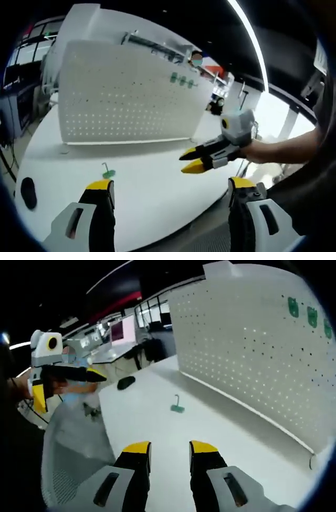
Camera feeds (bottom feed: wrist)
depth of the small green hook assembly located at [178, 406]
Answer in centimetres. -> Maybe 34.6 centimetres.
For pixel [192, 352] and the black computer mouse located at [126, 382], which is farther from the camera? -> I think the black computer mouse located at [126, 382].
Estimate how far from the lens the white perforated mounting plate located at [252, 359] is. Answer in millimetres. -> Estimated at 216 millimetres.
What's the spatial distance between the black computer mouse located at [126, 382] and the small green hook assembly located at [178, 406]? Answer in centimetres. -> Just about 28.9 centimetres.
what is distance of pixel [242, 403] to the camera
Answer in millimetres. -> Estimated at 301 millimetres.
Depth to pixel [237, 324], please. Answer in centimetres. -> About 20.2 centimetres from the camera.
